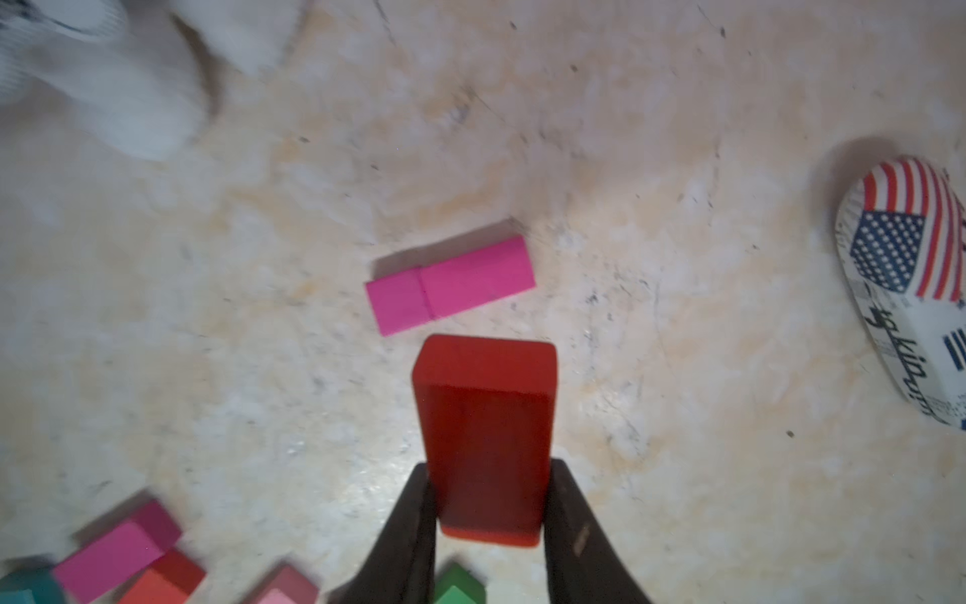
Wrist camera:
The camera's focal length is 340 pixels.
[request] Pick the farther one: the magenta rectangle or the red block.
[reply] The magenta rectangle
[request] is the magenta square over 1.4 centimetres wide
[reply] Yes
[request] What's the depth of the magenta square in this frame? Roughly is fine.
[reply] 19 centimetres
